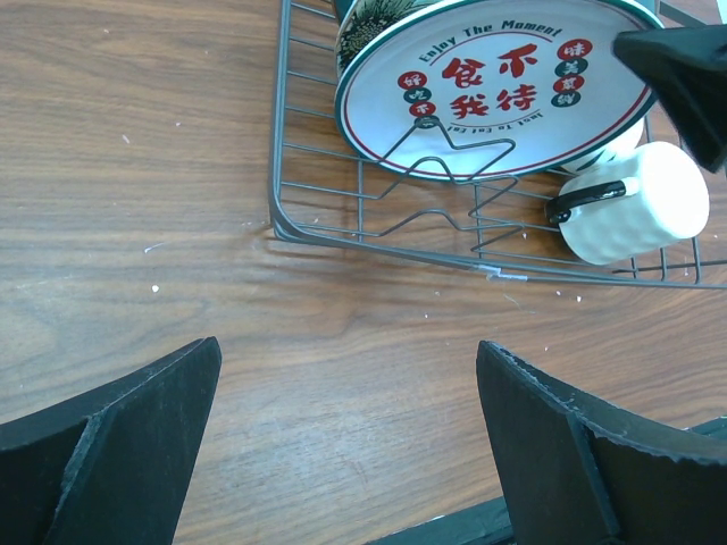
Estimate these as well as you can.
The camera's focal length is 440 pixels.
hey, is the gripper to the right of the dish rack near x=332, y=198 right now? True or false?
True.

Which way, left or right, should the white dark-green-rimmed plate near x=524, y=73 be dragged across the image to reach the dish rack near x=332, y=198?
Left.

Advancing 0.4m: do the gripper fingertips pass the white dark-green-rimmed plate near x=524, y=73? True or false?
True.

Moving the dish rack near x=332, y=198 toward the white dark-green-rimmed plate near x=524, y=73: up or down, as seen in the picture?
Up.

